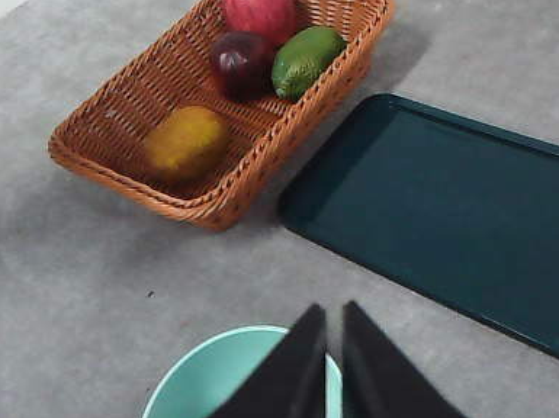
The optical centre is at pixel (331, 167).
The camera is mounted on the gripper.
**Question:** Give me the position of the golden fruit, taking the gripper's closed fingertip point as the reference, in cm along the camera axes (x right, y down, z forward).
**Answer:** -11.9, -5.0, 40.3

